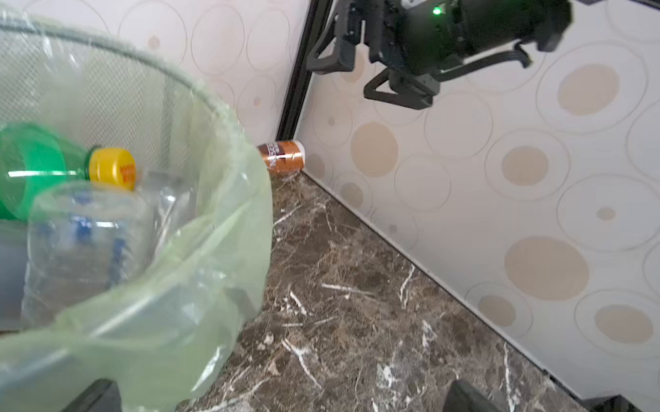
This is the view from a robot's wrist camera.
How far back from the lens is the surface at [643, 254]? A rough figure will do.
50 centimetres.
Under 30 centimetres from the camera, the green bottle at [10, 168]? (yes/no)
Yes.
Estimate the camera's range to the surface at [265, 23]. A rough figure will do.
57 centimetres.
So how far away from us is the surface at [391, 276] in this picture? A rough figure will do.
57 centimetres.
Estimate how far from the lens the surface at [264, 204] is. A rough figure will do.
16 centimetres.
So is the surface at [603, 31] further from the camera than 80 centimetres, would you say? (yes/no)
No.
